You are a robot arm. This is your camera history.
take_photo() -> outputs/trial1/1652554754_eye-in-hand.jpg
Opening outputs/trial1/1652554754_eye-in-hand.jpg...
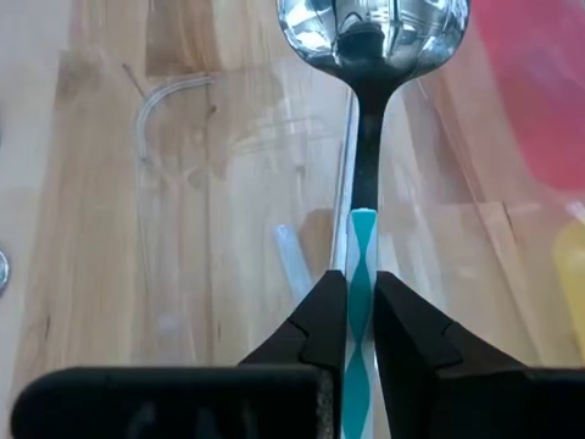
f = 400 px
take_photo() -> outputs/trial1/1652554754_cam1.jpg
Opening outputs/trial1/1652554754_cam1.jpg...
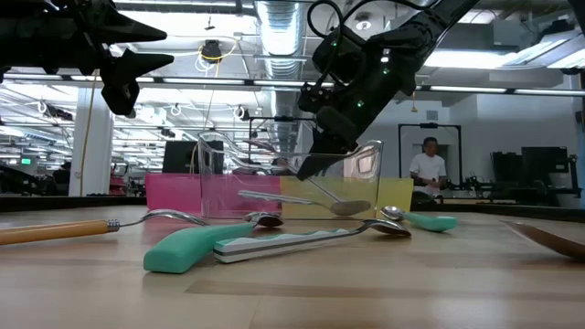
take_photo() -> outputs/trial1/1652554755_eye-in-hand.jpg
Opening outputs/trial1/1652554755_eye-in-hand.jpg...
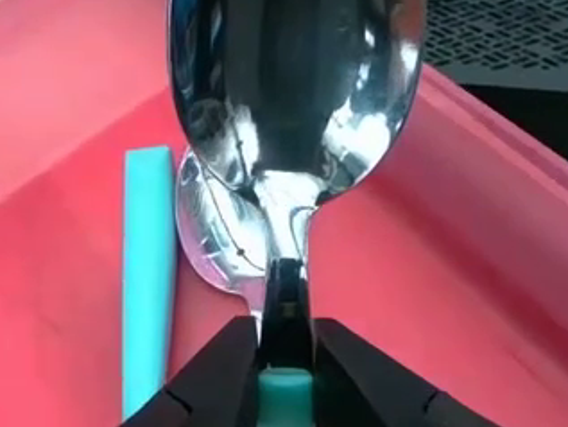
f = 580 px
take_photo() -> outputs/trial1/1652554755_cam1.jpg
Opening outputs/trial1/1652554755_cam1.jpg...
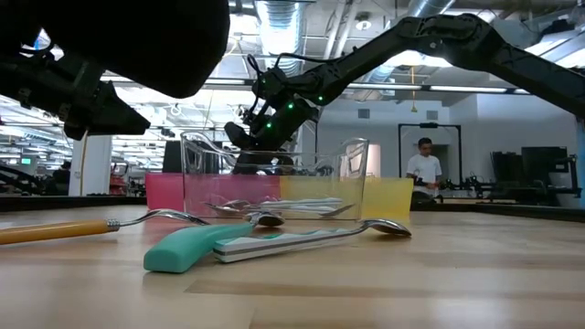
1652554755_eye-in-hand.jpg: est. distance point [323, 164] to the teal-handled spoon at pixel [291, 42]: 2 cm
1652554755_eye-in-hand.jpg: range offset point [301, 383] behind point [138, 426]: 3 cm
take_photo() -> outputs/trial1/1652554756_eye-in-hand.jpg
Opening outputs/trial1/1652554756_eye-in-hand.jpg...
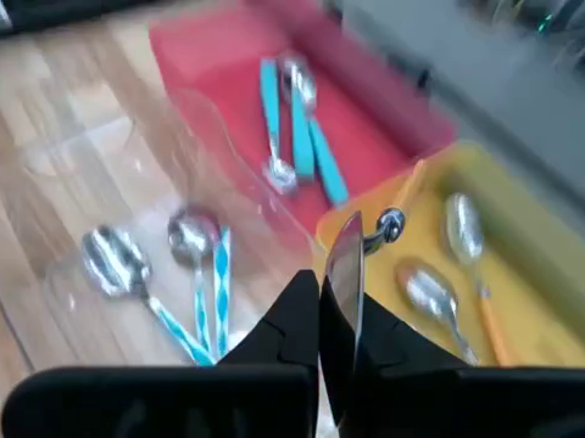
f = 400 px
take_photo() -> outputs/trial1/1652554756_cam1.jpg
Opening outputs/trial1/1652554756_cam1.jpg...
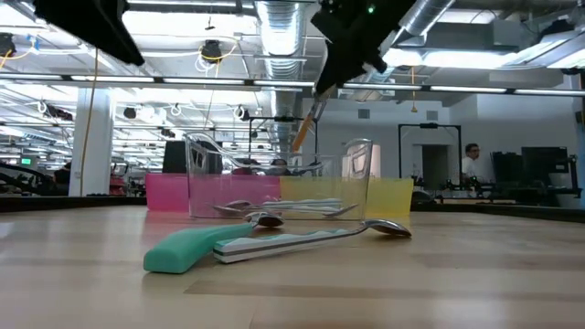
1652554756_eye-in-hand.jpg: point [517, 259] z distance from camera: 36 cm
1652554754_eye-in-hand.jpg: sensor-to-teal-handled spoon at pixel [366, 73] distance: 9 cm
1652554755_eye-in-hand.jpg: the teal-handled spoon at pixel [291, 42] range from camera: 11 cm
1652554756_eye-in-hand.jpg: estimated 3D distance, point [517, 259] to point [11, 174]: 47 cm
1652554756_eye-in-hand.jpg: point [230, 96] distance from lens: 44 cm
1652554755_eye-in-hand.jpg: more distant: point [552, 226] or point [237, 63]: point [552, 226]
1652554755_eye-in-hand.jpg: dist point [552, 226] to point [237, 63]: 10 cm
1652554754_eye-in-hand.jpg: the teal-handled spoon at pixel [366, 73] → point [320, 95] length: 11 cm
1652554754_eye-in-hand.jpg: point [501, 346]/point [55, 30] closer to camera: point [501, 346]
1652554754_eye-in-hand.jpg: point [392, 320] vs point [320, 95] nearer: point [392, 320]
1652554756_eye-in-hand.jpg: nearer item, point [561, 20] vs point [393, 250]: point [393, 250]
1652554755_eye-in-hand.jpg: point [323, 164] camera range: 11 cm
